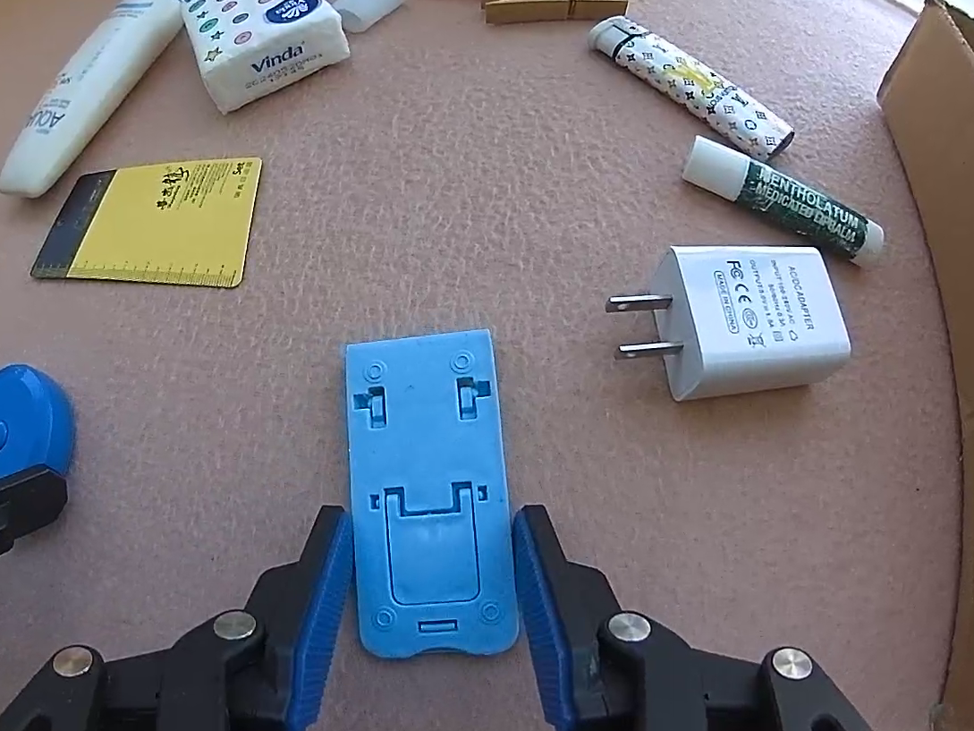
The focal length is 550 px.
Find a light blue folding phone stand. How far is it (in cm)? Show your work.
Position in the image: (424, 421)
Endpoints: (415, 337), (441, 651)
Size in pixels = √((441 − 415)² + (651 − 337)²) = 315 px
Physical size ≈ 7.5 cm
Depth = focal length × physical size / size in pixels = 550 × 7.5 / 315 = 13.1 cm
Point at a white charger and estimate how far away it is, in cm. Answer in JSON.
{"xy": [741, 323], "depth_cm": 11.4}
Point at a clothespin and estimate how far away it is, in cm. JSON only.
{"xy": [554, 3], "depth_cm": 17.7}
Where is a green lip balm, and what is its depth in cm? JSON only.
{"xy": [786, 198], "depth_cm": 13.4}
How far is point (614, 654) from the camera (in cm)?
7.3
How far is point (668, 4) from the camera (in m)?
0.19
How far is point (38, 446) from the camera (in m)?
0.13
